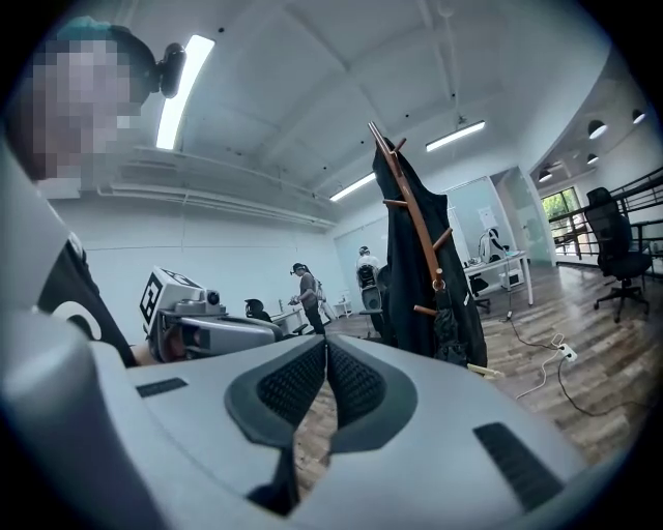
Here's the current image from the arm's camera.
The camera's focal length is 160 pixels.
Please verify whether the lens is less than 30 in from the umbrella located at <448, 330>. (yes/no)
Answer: yes
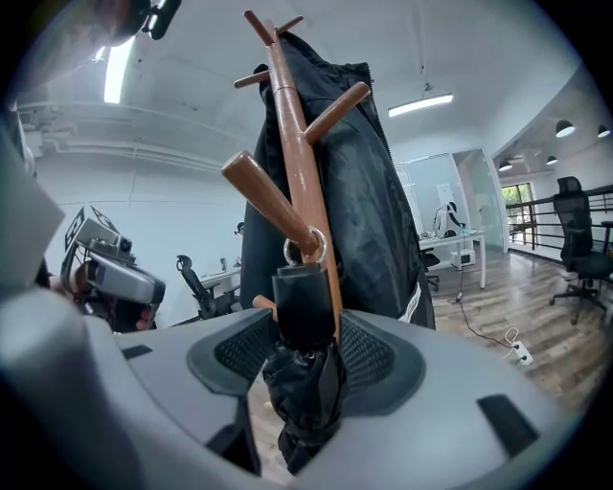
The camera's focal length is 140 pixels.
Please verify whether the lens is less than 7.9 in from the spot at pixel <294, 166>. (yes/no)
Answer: yes
